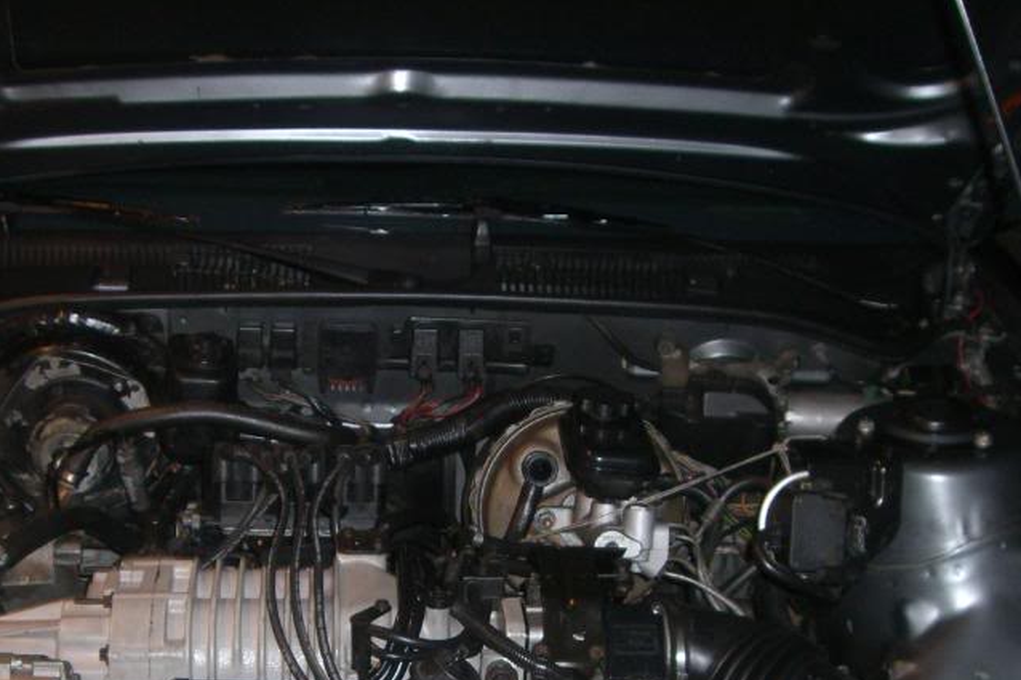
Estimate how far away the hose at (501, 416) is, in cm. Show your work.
Edges: (383, 456), (588, 379)
Physical size ≈ 21.2 cm
Apparent size = sqrt((588 - 383)^2 + (456 - 379)^2) = 219 px
Focal length ≈ 1770 px
Depth = focal length * physical size / apparent size = 1770 * 21.2 / 219 = 171.3 cm
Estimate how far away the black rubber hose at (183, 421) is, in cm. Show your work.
Edges: (83, 433), (334, 430)
Physical size ≈ 23.9 cm
Apparent size = sqrt((334 - 83)^2 + (433 - 430)^2) = 251 px
Depth = focal length * physical size / apparent size = 1770 * 23.9 / 251 = 168.5 cm
